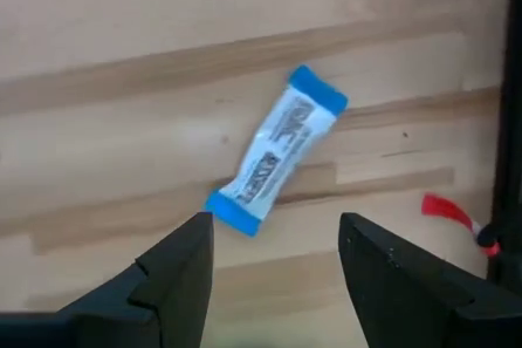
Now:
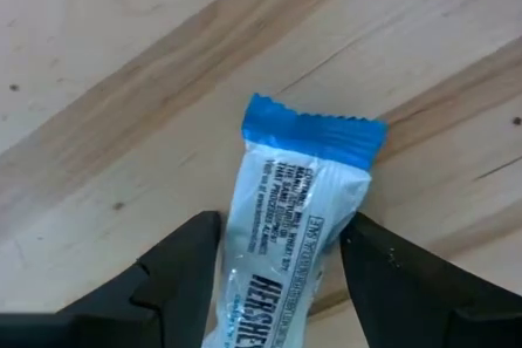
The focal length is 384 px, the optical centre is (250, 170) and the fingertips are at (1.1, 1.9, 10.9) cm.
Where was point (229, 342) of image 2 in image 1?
[241, 185]
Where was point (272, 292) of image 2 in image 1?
[273, 163]
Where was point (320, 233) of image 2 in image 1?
[308, 136]
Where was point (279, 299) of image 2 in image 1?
[275, 167]
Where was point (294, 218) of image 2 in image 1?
[298, 125]
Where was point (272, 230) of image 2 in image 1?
[285, 129]
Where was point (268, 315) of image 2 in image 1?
[265, 177]
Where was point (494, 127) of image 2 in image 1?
[395, 133]
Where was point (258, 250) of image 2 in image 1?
[274, 138]
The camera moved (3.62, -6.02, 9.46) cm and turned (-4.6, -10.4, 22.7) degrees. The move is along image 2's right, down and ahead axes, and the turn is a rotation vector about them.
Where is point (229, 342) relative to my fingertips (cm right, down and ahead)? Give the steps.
Match in image 1: (241, 185)
Lens distortion: small
With the camera's turn undone = (241, 185) rotated by (4.6, 10.4, -22.7) degrees = (310, 143)
Parallax in y = 143 - 342 = -199 px
Pixels from centre = 143 - 170 = -27 px
Depth = (focal length * move down - pixels from centre * move ahead) / parallax = (384 * (-6.02) - (-27) * 9.46) / (-199) = (-2311.68 - (-255.42)) / (-199) = -2056.26 / (-199) = 10.3 cm
Right of the camera = (x - centre x) * depth / focal length = (229 - 250) * 10.3 / 384 = -0.6 cm
Down from the camera = (y - centre y) * depth / focal length = (342 - 170) * 10.3 / 384 = 4.6 cm
From the fingertips = (right, down, depth) - fingertips = (-0.6, 4.6, 10.3) - (1.1, 1.9, 10.9) = (-1.7, 2.7, -0.6) cm
If I closed now, would that point be between the fingertips? no
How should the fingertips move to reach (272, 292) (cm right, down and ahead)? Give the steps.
Match in image 1: (273, 163)
Lens distortion: small
With the camera's turn undone = (273, 163) rotated by (4.6, 10.4, -22.7) degrees = (332, 110)
Parallax in y = 110 - 292 = -182 px
Pixels from centre = 110 - 170 = -60 px
Depth = (focal length * move down - pixels from centre * move ahead) / parallax = (384 * (-6.02) - (-60) * 9.46) / (-182) = (-2311.68 - (-567.6)) / (-182) = -1744.08 / (-182) = 9.6 cm
Right of the camera = (x - centre x) * depth / focal length = (272 - 250) * 9.6 / 384 = 0.5 cm
Down from the camera = (y - centre y) * depth / focal length = (292 - 170) * 9.6 / 384 = 3.1 cm
From the fingertips = (right, down, depth) - fingertips = (0.5, 3.1, 9.6) - (1.1, 1.9, 10.9) = (-0.6, 1.2, -1.3) cm
If I closed now, would that point be between the fingertips? yes
